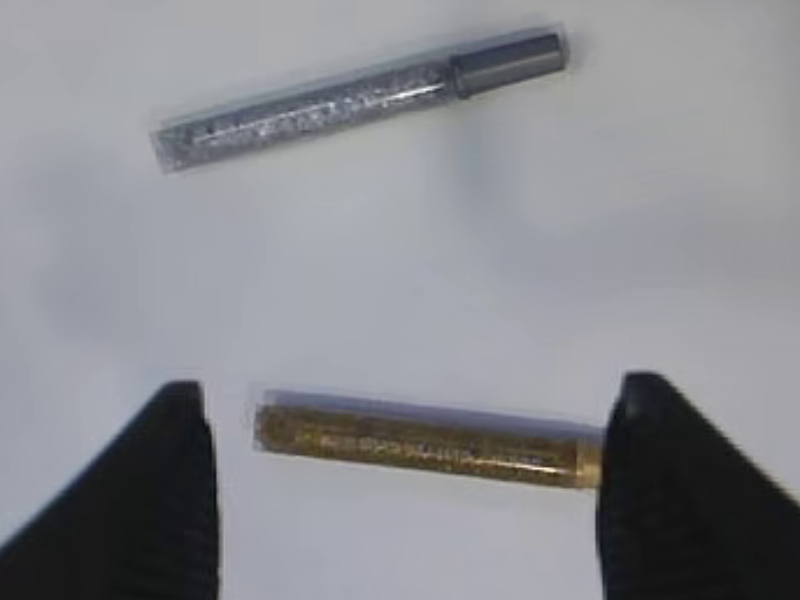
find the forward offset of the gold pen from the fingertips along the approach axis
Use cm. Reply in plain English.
About 17.7 centimeters along the axis.
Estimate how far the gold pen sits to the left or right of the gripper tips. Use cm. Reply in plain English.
For the gold pen: 1.1 centimeters right.
